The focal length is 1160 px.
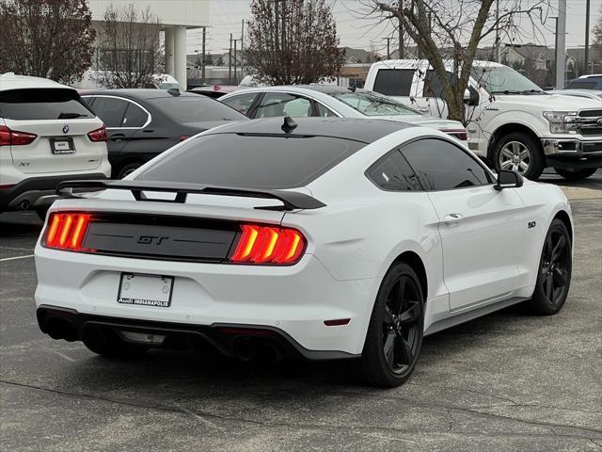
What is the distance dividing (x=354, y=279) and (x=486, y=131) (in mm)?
14098

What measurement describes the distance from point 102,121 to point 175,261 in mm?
7939

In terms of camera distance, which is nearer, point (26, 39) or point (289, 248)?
point (289, 248)

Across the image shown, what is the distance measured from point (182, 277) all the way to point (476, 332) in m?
2.75

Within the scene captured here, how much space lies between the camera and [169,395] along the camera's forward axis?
6090 millimetres

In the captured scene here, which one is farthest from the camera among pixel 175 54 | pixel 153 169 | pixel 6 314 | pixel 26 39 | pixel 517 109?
pixel 175 54

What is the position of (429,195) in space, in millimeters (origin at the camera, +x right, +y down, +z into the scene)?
(753, -179, 6824)

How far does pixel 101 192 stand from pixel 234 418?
1419 millimetres

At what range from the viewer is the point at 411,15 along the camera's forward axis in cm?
1875

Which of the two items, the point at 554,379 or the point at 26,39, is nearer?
the point at 554,379

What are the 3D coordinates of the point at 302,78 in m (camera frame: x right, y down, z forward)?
(0.04, -3.81, 30.16)

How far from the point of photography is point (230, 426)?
549 centimetres

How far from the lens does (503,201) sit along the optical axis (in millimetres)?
7621

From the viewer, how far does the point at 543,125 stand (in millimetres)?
18938

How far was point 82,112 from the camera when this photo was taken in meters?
13.1

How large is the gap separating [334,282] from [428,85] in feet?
46.8

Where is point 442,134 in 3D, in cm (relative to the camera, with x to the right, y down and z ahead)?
(91, -59, 745)

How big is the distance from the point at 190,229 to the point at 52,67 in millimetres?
21924

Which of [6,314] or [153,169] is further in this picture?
[6,314]

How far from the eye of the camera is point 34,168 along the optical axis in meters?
12.4

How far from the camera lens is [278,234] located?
18.4ft

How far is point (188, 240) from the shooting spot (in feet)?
18.9

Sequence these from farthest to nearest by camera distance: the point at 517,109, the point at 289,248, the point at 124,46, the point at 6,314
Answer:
the point at 124,46 > the point at 517,109 > the point at 6,314 > the point at 289,248
